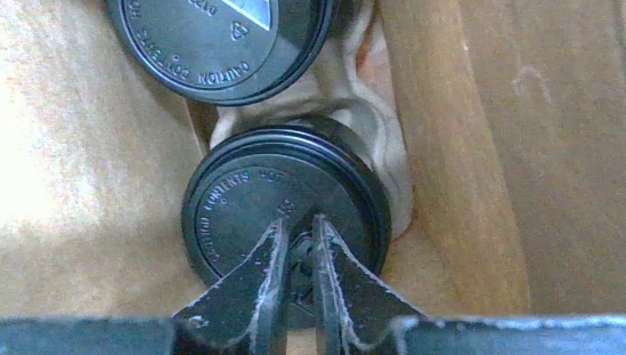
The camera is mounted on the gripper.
Query: From the camera, how far is pixel 327,115? Use centimetres. Tell me briefly.
Result: 22.5 centimeters, roughly.
Query: From the camera, how far is pixel 159,299? Use centimetres. Tell me briefly.
Result: 19.8 centimeters, roughly.
Query: From the camera, how far is pixel 178,66? Use centimetres. Tell me briefly.
Result: 18.0 centimeters, roughly.
Query: From the camera, how far is pixel 234,48? Use centimetres. Tell me briefly.
Result: 17.7 centimeters, roughly.
